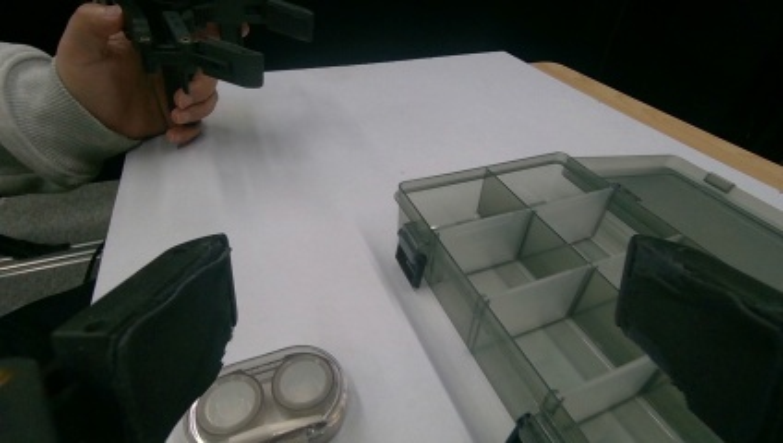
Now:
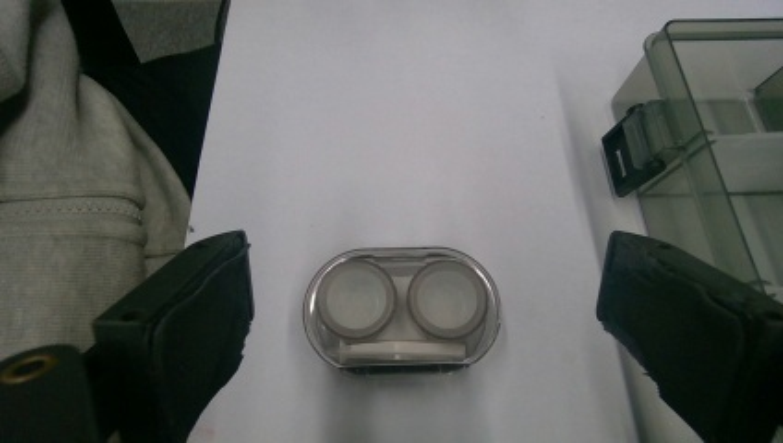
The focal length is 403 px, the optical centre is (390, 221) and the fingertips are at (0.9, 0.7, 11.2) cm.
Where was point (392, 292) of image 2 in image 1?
[259, 389]
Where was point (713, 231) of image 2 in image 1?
[468, 298]
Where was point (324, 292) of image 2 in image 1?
[202, 407]
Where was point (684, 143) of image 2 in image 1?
[428, 240]
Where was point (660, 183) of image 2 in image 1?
[431, 269]
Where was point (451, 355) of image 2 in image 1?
[313, 420]
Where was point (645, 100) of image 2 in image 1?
[403, 224]
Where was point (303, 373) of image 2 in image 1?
out of view
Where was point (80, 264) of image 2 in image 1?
out of view
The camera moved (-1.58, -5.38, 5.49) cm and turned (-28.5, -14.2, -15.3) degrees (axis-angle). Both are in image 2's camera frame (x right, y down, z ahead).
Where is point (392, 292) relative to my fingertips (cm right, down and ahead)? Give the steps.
Match in image 1: (259, 389)
Lens distortion: small
Corrected for the turn = (259, 389) rotated by (28.5, 14.2, 15.3) degrees = (359, 155)
Shift in y = 155 - 292 = -137 px
Pixels from centre = 155 - 221 = -66 px
Depth = (focal length * move down - pixels from centre * move ahead) / shift = (403 * (-5.38) - (-66) * 5.49) / (-137) = (-2168.14 - (-362.34)) / (-137) = -1805.8 / (-137) = 13.2 cm
Right of the camera = (x - centre x) * depth / focal length = (392 - 390) * 13.2 / 403 = 0.1 cm
Down from the camera = (y - centre y) * depth / focal length = (292 - 221) * 13.2 / 403 = 2.3 cm
From the fingertips = (right, down, depth) - fingertips = (0.1, 2.3, 13.2) - (0.9, 0.7, 11.2) = (-0.8, 1.6, 2.0) cm
Would the fingertips close on that exact spot? no
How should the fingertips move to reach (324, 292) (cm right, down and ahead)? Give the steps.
Match in image 1: (202, 407)
Lens distortion: small
Corrected for the turn = (202, 407) rotated by (28.5, 14.2, 15.3) degrees = (311, 155)
Shift in y = 155 - 292 = -137 px
Pixels from centre = 155 - 221 = -66 px
Depth = (focal length * move down - pixels from centre * move ahead) / shift = (403 * (-5.38) - (-66) * 5.49) / (-137) = (-2168.14 - (-362.34)) / (-137) = -1805.8 / (-137) = 13.2 cm
Right of the camera = (x - centre x) * depth / focal length = (324 - 390) * 13.2 / 403 = -2.2 cm
Down from the camera = (y - centre y) * depth / focal length = (292 - 221) * 13.2 / 403 = 2.3 cm
From the fingertips = (right, down, depth) - fingertips = (-2.2, 2.3, 13.2) - (0.9, 0.7, 11.2) = (-3.1, 1.6, 2.0) cm
Would the fingertips close on that exact spot? no
